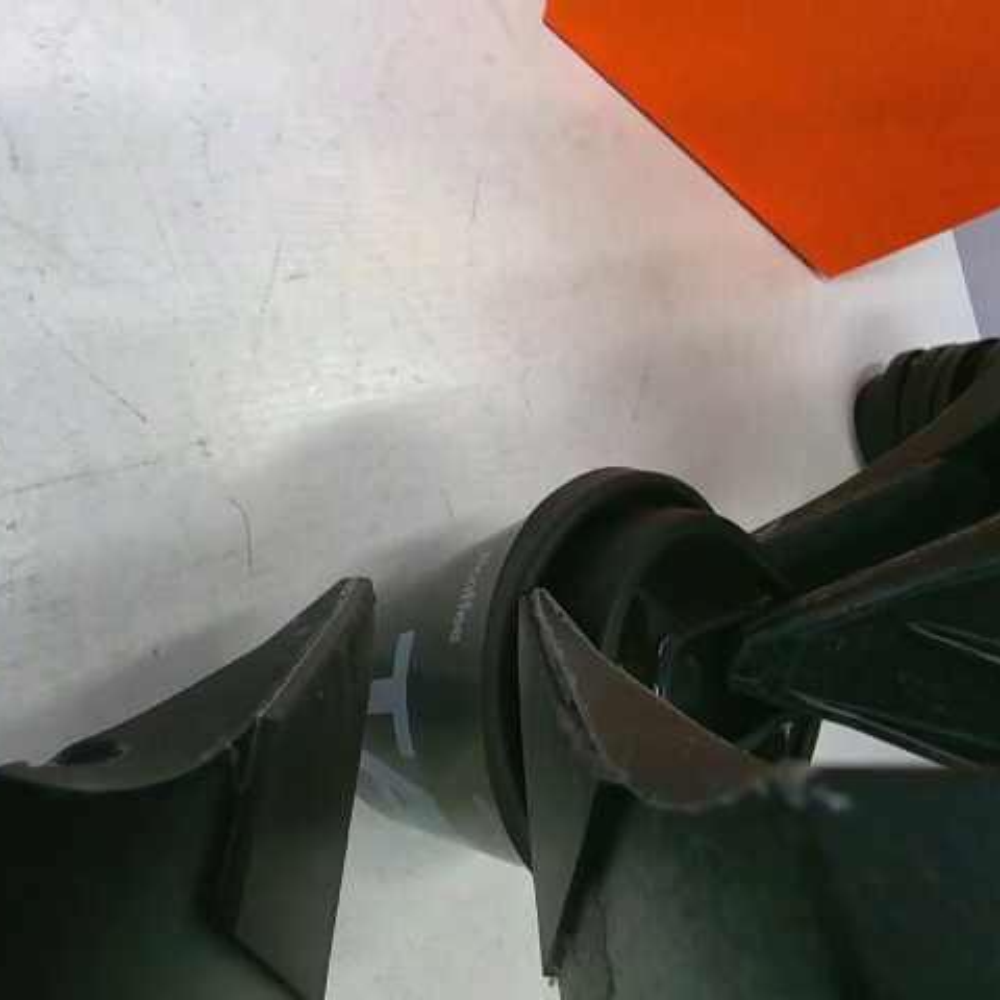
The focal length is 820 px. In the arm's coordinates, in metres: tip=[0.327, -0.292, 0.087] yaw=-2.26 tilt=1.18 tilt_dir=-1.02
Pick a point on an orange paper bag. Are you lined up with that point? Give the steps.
Orange paper bag: pixel (869, 126)
Going straight down, the gripper lands at: (251, 617)
Error right in the image ≈ 0.228 m
Error up in the image ≈ 0.208 m
Image right, in the arm's axes = (cos(yaw), sin(yaw)) = (cos(-2.26), sin(-2.26)) = (-0.636, -0.772)
Image up, in the arm's axes = (-sin(yaw), cos(yaw)) = (0.772, -0.636)
Move = error right × image right + error up × image up = 0.228 × (-0.636, -0.772) + 0.208 × (0.772, -0.636) = (0.016, -0.308) m
Goal = tip + move = (0.327, -0.292) + (0.016, -0.308) = (0.343, -0.600) m
Length of the move = √(0.016² + (-0.308)²) = 0.308 m
Lined up (within 0.02 m)? 0.308 ≥ 0.02, so no
